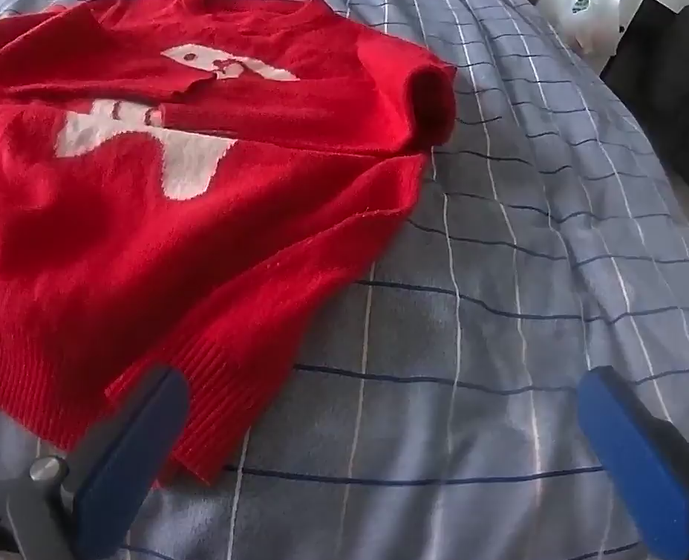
Q: which of point (77, 82) and point (489, 162) does the camera see from farther away
A: point (489, 162)
Q: How far does point (489, 388) lie from the point of view of this shot? Use meters.
A: 0.226 m
Q: Find the distance between point (485, 416) and the camera. Use meters.
A: 0.217 m
